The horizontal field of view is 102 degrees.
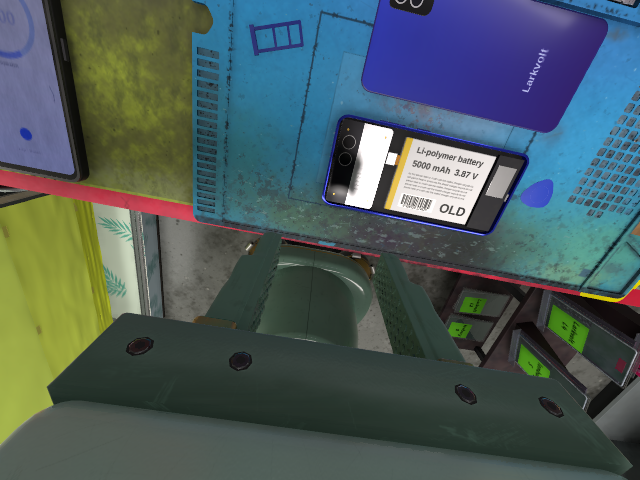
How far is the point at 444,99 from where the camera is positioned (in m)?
0.204

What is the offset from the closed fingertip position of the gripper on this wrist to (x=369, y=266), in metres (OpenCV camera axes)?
(0.184, 0.091, 0.848)

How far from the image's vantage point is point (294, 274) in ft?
2.634

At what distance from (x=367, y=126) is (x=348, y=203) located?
0.213ft

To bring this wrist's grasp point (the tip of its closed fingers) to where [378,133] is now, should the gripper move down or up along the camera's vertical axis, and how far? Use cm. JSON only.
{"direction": "up", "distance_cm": 9.6}

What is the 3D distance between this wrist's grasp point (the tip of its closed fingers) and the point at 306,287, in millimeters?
608

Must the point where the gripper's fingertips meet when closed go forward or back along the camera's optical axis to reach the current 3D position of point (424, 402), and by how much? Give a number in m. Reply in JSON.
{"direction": "back", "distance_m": 0.097}

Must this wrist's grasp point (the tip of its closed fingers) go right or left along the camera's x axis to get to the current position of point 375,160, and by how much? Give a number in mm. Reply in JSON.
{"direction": "right", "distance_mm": 42}

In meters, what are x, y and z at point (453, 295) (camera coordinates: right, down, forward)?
(0.514, 0.214, 1.007)

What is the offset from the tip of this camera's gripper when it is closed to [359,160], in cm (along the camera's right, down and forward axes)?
(2.8, -7.7, 6.8)

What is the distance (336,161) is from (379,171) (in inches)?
1.49

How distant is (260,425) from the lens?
46 mm

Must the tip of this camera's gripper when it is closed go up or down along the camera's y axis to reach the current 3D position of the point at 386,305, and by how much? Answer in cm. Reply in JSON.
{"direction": "down", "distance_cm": 2.1}

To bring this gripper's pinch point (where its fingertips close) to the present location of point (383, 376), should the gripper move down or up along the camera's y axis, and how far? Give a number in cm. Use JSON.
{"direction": "down", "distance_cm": 2.0}

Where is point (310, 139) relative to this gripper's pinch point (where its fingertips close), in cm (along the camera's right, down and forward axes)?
(-1.3, -9.5, 6.7)

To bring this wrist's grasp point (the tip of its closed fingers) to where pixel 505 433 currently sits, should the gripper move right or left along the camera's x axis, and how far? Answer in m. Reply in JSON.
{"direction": "right", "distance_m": 0.032}

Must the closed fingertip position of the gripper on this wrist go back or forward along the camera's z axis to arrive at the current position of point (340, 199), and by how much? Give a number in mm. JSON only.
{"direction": "forward", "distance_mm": 82}

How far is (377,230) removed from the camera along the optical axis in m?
0.253

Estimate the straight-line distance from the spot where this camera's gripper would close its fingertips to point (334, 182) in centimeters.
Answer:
9.7

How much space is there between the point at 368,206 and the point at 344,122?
0.074 m
